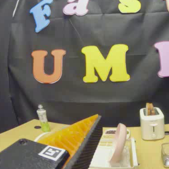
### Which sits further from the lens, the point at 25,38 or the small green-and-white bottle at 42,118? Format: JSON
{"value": "point at 25,38"}

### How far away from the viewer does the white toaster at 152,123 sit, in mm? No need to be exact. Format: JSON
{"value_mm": 672}

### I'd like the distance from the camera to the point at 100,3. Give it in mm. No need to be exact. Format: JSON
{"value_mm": 1012}

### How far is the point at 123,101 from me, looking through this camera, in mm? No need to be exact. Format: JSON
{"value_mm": 1024}

